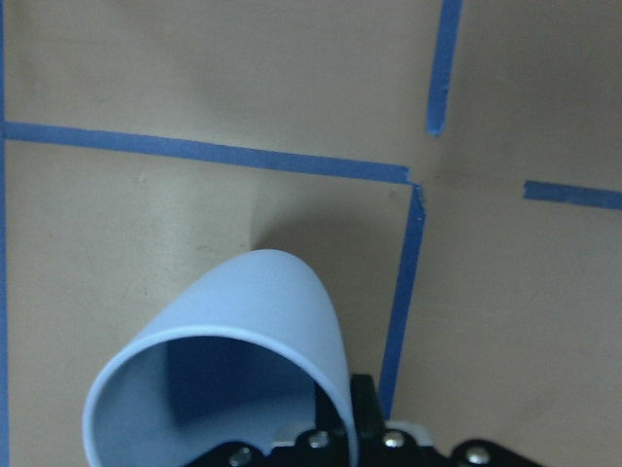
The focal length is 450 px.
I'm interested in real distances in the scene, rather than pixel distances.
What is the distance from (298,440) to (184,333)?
43 mm

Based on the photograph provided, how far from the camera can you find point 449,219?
25.4 cm

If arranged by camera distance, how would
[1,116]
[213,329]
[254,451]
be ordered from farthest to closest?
[1,116], [213,329], [254,451]

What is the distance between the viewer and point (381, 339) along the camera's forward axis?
269 millimetres

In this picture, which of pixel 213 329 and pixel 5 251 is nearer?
pixel 213 329

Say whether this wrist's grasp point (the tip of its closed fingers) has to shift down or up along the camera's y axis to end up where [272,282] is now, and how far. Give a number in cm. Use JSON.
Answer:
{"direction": "up", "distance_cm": 4.1}

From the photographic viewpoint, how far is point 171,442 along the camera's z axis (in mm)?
160

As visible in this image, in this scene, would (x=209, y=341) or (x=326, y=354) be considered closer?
(x=326, y=354)

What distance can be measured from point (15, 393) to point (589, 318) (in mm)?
357

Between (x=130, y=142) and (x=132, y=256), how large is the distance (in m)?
0.07

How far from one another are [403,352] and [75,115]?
0.23m

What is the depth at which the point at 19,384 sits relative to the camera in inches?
11.20

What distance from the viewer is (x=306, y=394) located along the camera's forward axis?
190mm

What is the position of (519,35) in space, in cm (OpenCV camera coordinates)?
(10.6, -10.2, 23.3)

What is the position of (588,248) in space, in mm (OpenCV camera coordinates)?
(155, 9, 254)

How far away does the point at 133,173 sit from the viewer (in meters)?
0.25

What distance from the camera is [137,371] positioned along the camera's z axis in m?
0.16

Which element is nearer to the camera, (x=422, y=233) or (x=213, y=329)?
(x=213, y=329)

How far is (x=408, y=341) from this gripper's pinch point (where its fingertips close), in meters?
0.12

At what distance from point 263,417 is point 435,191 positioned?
0.15 m

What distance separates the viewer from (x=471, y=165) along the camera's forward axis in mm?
247

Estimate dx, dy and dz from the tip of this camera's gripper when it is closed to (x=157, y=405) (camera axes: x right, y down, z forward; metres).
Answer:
(-0.069, 0.004, 0.004)

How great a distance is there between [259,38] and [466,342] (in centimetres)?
20.9

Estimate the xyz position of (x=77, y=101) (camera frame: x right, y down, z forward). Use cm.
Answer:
(-13.1, -7.2, 24.7)

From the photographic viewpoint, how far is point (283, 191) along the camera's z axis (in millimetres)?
254

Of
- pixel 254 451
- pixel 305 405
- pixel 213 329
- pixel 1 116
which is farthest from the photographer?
pixel 1 116

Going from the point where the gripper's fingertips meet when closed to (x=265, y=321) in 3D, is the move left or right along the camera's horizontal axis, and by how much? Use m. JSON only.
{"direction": "left", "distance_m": 0.027}
